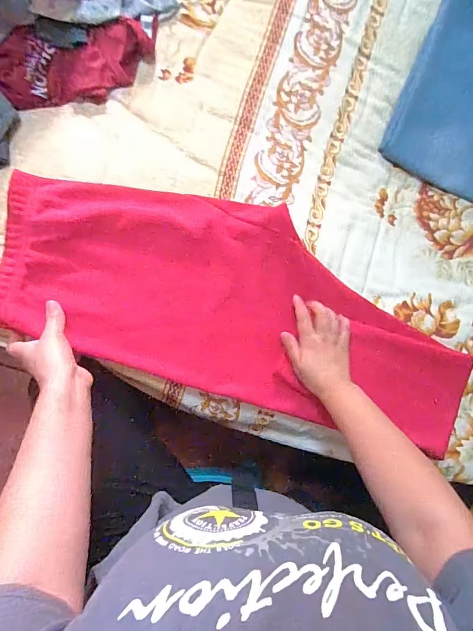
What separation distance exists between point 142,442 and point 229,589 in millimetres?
343

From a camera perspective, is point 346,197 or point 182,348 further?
point 346,197

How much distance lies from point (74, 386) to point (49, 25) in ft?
1.535

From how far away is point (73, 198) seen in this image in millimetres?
503

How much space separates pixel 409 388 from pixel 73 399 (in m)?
0.451

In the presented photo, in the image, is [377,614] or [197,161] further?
[197,161]

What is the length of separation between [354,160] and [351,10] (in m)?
0.233

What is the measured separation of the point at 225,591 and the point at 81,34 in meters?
0.686

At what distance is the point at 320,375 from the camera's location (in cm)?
49.1

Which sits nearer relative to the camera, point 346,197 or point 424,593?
point 424,593

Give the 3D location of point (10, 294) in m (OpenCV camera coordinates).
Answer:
(-0.272, -0.022, 0.481)

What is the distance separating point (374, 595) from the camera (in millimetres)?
224

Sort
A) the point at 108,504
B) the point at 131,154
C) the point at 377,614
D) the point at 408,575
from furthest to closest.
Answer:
1. the point at 131,154
2. the point at 108,504
3. the point at 408,575
4. the point at 377,614

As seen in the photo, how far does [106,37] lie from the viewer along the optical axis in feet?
1.890

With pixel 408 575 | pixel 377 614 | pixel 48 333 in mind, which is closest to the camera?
pixel 377 614

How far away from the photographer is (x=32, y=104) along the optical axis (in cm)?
54.4

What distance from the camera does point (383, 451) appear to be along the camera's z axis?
38.7 cm

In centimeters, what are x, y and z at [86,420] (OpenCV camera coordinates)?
(-16.8, 12.1, 42.0)

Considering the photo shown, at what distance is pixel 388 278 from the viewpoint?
58.0 cm

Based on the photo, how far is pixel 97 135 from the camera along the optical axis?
560mm

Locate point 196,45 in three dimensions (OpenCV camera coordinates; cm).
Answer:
(-5.6, -39.8, 60.5)

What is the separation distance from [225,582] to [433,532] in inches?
8.30

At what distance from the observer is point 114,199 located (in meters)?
0.513
